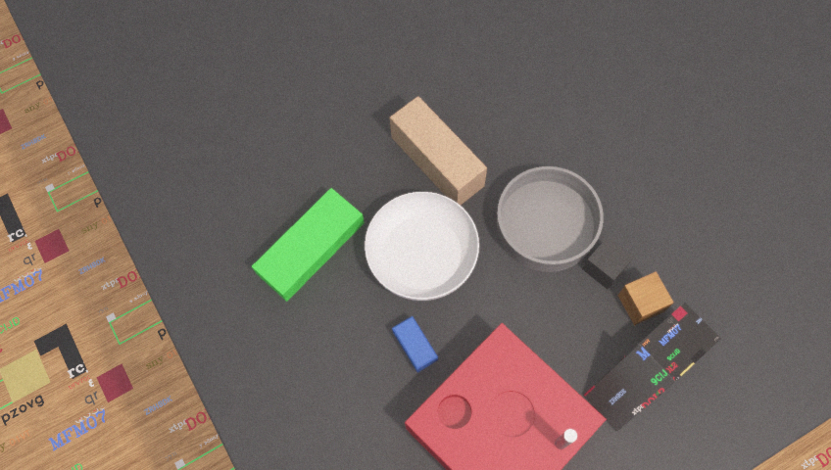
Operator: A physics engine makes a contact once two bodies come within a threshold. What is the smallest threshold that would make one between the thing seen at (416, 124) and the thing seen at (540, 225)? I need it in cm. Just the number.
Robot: 2
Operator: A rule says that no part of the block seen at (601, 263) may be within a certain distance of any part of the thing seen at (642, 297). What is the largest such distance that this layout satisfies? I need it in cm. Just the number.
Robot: 1
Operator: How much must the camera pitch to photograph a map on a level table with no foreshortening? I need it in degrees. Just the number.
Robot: 20
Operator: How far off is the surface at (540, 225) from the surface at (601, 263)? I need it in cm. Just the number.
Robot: 8
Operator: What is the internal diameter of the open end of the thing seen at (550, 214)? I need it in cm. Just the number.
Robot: 10
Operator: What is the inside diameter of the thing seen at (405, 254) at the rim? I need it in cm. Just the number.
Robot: 11
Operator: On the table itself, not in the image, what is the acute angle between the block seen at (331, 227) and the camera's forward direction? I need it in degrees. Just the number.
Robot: 45
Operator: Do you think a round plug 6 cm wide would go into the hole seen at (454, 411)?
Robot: nope
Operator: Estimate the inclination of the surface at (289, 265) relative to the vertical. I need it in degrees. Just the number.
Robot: 90
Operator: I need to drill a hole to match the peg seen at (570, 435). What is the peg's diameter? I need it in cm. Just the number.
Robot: 1
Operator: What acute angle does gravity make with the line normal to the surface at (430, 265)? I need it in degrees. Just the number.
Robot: 0
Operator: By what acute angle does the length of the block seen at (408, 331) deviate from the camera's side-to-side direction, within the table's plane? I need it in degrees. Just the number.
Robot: 59
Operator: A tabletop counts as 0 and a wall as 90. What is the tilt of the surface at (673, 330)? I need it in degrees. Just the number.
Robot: 0
